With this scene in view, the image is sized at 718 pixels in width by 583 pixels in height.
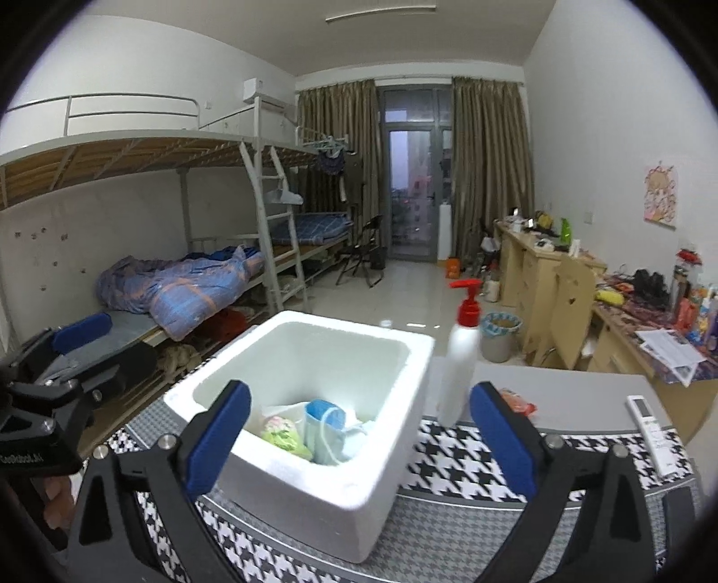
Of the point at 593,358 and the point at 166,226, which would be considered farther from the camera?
the point at 166,226

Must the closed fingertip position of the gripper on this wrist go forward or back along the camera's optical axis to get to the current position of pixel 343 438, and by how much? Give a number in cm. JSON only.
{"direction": "forward", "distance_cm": 6.8}

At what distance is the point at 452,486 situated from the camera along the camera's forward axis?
24.3 cm

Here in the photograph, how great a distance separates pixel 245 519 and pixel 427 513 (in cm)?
18.9

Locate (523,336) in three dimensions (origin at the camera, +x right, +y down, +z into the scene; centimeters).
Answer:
(109.9, 20.3, 160.2)

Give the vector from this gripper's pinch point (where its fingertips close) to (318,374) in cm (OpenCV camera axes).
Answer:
(-4.6, 3.9, 16.5)

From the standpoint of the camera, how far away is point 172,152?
4.275 ft

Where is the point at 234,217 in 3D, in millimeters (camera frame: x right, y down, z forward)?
(-1368, -967, 2699)

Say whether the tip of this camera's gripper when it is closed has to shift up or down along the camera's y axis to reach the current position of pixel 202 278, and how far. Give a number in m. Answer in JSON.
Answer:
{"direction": "up", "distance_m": 0.185}

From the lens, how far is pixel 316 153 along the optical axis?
8.043 ft

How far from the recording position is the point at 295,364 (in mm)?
292

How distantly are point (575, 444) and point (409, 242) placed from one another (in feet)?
12.189

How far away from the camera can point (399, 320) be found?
219.3 cm

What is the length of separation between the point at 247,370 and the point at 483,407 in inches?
8.07

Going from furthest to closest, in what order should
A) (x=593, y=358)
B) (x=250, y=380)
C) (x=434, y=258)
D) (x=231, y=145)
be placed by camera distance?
(x=434, y=258) → (x=231, y=145) → (x=593, y=358) → (x=250, y=380)

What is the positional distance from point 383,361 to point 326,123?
403.3cm

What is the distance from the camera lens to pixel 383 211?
3.629m

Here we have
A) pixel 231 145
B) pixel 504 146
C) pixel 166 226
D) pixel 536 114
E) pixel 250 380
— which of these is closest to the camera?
pixel 250 380

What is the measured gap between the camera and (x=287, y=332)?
279 mm

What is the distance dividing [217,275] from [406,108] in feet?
10.948

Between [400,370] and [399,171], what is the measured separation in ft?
12.214

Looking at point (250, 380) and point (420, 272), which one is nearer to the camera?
point (250, 380)

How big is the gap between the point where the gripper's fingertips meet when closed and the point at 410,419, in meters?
0.071

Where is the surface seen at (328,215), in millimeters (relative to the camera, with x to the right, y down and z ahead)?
(-405, -1185, 3473)

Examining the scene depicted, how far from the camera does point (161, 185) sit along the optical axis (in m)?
1.743

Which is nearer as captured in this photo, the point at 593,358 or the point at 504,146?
the point at 593,358

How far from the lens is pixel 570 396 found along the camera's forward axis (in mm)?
337
